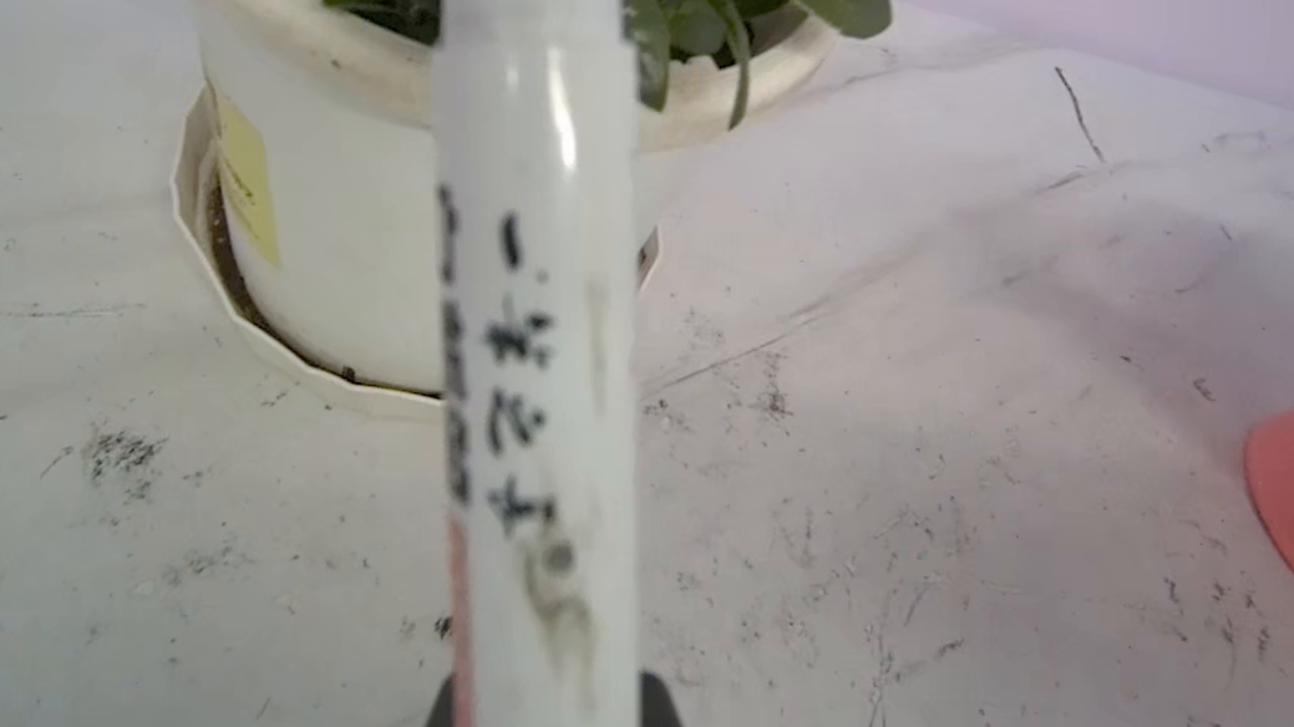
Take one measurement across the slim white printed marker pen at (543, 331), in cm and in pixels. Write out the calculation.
Actual size ≈ 1.2 cm
Edges: (445, 335), (631, 329)
Apparent size = sqrt((631 - 445)^2 + (335 - 329)^2) = 186 px
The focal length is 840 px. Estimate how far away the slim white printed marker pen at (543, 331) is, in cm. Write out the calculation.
Depth = focal length * actual size / apparent size = 840 * 1.2 / 186 = 5.4 cm
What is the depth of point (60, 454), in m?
0.227
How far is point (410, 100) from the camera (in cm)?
14.0
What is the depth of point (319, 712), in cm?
20.9
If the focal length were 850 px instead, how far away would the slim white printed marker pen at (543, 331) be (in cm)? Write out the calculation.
Depth = focal length * actual size / apparent size = 850 * 1.2 / 186 = 5.5 cm
